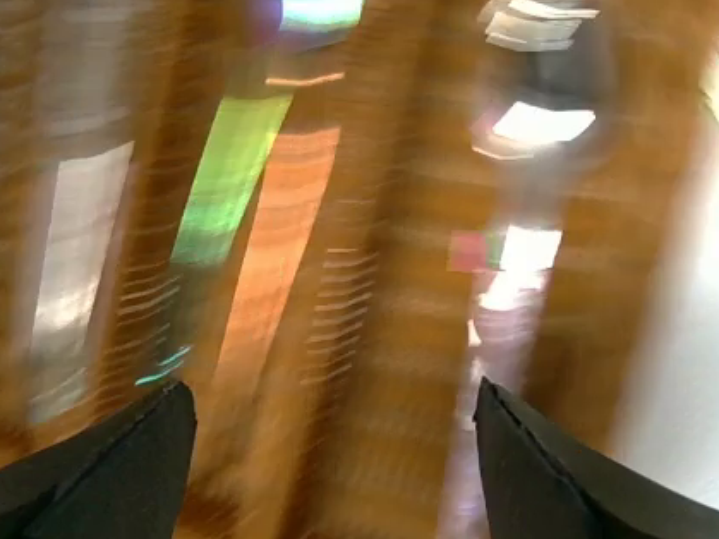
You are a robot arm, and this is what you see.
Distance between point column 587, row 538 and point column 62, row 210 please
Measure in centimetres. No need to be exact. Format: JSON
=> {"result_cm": 28}
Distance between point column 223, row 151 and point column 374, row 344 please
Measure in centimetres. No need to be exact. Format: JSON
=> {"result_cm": 10}
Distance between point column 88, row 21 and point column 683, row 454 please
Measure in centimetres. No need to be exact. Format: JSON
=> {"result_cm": 30}
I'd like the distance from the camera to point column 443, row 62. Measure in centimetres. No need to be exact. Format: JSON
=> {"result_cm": 26}
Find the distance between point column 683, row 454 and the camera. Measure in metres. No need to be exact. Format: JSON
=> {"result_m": 0.25}
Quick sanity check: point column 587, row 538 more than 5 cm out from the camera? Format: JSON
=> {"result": true}
